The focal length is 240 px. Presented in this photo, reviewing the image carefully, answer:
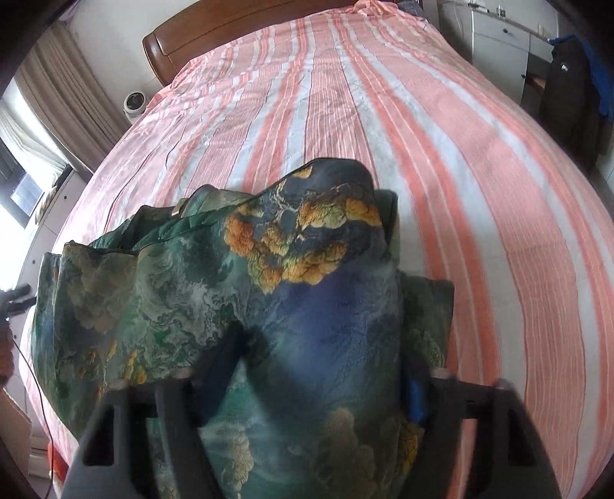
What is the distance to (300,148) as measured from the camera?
0.289 metres

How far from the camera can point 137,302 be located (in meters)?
0.157

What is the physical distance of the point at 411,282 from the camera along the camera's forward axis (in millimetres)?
136

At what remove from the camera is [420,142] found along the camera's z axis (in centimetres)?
23.8

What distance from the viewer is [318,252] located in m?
0.116

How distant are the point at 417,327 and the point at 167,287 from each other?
0.565 feet

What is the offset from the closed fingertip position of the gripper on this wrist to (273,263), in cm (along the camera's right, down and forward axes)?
(-2.2, -3.7, 0.7)

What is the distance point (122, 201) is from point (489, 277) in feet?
2.038

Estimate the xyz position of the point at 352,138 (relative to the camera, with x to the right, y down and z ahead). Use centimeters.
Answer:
(5.7, -16.6, 27.4)

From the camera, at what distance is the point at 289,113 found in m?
0.359

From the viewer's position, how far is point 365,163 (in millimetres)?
243

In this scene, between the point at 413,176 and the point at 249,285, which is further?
the point at 413,176

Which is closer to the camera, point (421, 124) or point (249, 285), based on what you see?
point (249, 285)

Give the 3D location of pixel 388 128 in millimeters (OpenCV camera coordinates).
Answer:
(105, -182, 266)

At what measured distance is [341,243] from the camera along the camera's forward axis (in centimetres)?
11.3

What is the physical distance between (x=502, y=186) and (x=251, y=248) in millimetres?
254

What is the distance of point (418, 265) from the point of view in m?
0.172

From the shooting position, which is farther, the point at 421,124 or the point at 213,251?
the point at 421,124

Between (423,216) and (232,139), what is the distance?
34.1 cm

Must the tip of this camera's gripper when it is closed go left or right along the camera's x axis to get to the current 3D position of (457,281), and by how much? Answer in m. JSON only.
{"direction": "right", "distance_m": 0.114}

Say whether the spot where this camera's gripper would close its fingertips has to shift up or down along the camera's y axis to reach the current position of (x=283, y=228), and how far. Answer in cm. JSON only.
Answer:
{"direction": "up", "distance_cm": 5.8}

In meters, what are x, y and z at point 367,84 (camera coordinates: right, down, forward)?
(0.117, -0.362, 0.361)

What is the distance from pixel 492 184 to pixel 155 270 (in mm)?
330

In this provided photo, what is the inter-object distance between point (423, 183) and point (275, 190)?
0.154 meters

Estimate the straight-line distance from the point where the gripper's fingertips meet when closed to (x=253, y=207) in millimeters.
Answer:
89

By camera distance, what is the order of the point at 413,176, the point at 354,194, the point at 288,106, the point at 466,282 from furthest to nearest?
1. the point at 288,106
2. the point at 413,176
3. the point at 466,282
4. the point at 354,194

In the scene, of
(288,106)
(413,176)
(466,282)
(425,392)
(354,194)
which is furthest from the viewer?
(288,106)
